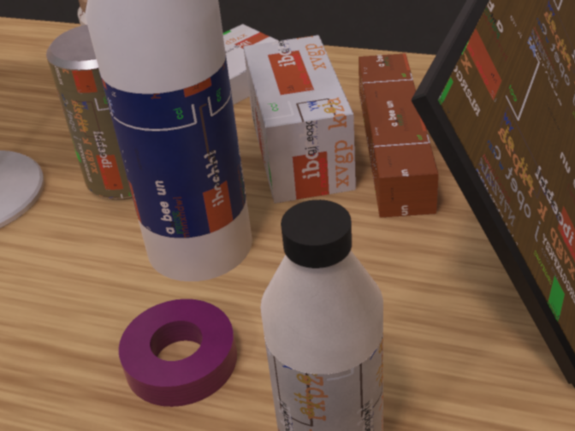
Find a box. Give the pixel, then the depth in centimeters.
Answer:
[300,119], 56.5 centimeters

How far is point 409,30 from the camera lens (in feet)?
7.277

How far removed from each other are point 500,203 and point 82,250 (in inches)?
12.38

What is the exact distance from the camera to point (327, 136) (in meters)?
0.574

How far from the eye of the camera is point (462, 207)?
0.586m

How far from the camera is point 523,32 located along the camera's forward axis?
19.10 inches

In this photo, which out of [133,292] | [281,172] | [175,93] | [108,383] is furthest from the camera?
[281,172]

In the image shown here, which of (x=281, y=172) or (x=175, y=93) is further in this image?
(x=281, y=172)

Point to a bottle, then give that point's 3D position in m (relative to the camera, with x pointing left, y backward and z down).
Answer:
(323, 327), at (-0.016, -0.342, 0.048)

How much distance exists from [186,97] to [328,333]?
7.17 inches

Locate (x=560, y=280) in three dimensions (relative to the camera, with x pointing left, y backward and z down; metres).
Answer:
(-0.156, -0.448, 0.037)

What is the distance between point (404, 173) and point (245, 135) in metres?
0.174

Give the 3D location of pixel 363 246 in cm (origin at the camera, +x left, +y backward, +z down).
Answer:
(-5.4, -56.1, 2.2)

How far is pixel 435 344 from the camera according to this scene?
0.488 meters

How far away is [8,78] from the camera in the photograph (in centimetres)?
79.0

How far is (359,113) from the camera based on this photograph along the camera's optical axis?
694mm

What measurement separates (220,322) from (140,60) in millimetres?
165

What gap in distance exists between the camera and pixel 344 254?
0.333m
